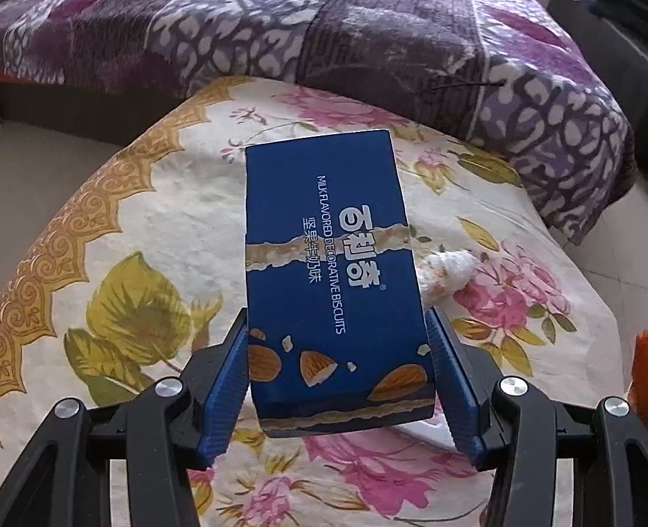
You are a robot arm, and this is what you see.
Comparing the blue biscuit box at (328, 273) with the point at (461, 498), the nearer to the camera is the blue biscuit box at (328, 273).
The z-distance from the camera to the crumpled white wad at (447, 270) is 29.3 cm.
Along the camera's viewing axis, the point at (262, 256) is 11.5 cm out.
The distance between the lens and the purple-quilted bed at (350, 23) is 44.4 cm.
